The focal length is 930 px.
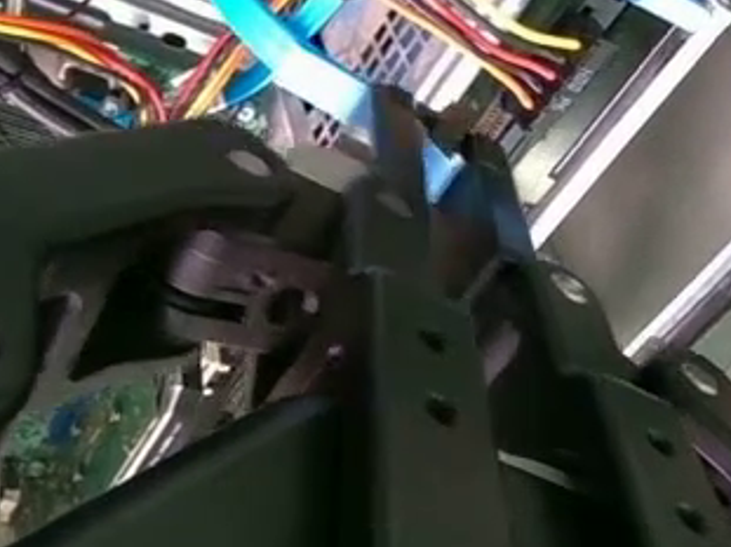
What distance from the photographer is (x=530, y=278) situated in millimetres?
123

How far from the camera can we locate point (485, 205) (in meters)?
0.139

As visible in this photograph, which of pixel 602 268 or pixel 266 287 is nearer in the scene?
pixel 266 287

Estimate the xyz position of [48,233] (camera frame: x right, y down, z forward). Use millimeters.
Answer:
(-29, -4, 85)

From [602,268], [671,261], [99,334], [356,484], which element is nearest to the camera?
[356,484]

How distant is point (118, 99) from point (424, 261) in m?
0.220

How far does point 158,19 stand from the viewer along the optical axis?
32.3 centimetres

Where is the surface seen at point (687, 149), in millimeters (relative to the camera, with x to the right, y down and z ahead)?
(92, -36, 264)

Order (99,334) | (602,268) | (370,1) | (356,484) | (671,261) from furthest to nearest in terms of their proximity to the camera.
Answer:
(602,268), (671,261), (370,1), (99,334), (356,484)

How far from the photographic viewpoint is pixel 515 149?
0.201 meters

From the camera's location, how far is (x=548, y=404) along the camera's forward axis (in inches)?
4.15

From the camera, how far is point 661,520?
0.084m

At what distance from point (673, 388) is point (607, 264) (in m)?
0.167

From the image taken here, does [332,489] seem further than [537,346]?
No

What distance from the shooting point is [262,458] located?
8.0 cm

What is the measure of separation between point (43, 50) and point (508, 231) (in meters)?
0.218

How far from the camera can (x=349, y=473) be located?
79 mm

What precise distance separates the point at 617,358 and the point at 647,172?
17.2 centimetres

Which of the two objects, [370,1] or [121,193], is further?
[370,1]

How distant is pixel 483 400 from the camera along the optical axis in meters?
0.088

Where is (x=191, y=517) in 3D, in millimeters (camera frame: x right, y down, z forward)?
(-13, 18, 71)

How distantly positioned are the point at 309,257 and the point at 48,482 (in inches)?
14.44

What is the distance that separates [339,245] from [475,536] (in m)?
0.049
